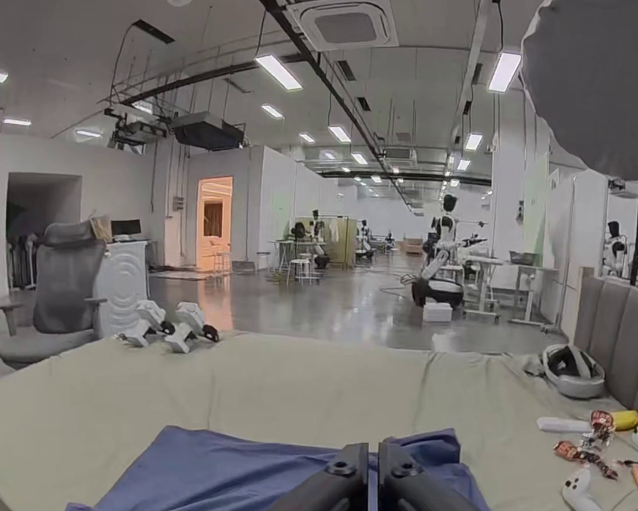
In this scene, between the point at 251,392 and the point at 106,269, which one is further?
the point at 106,269

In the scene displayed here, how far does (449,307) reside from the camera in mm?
3511

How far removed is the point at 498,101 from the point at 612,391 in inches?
262.66

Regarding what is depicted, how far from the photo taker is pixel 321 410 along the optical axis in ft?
2.430

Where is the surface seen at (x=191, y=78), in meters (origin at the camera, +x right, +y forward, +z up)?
(-2.312, 5.147, 3.169)

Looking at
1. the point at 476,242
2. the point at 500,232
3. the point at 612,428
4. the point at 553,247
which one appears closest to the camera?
the point at 612,428

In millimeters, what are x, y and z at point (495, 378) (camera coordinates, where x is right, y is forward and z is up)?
(562, 890, -383)

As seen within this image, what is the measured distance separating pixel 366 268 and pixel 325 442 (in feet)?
22.535

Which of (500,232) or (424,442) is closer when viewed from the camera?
(424,442)

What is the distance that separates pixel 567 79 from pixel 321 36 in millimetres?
3264

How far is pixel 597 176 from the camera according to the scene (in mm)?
2136

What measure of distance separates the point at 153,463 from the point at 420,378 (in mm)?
774

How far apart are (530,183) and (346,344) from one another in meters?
4.142

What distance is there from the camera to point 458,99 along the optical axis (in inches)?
262.32

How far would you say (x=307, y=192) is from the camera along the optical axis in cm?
808.4

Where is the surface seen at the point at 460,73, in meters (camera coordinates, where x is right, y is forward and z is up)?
(2.911, 6.233, 4.203)

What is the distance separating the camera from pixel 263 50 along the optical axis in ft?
18.392

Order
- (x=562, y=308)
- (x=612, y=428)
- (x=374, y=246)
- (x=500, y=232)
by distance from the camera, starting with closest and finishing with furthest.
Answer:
1. (x=612, y=428)
2. (x=562, y=308)
3. (x=500, y=232)
4. (x=374, y=246)

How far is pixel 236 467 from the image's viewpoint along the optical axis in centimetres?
50.2

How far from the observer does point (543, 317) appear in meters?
3.496

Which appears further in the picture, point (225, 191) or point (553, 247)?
point (225, 191)

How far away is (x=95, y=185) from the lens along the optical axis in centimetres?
622.0

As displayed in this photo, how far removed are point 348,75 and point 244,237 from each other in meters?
4.597
